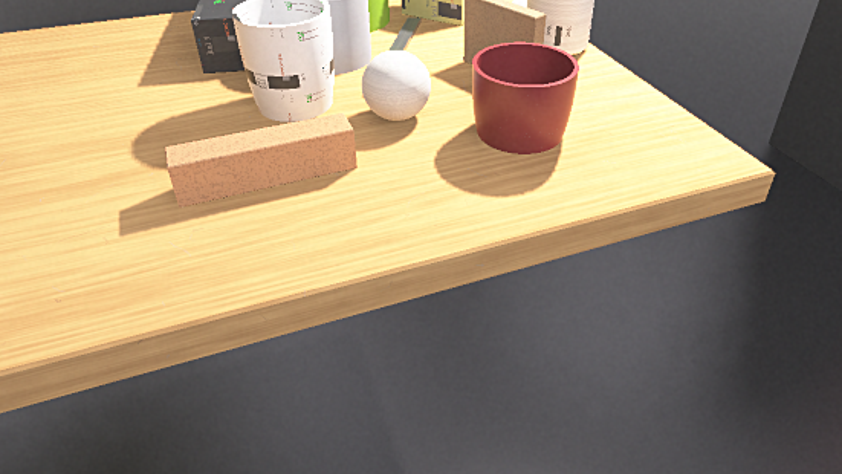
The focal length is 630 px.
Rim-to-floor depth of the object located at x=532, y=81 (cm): 5.5
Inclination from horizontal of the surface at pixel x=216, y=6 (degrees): 0
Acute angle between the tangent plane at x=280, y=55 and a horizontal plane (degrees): 89
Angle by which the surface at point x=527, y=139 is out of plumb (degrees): 9
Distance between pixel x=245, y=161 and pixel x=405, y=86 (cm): 13.6
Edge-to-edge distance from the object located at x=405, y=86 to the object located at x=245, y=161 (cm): 3.6
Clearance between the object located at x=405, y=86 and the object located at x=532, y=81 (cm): 3.6
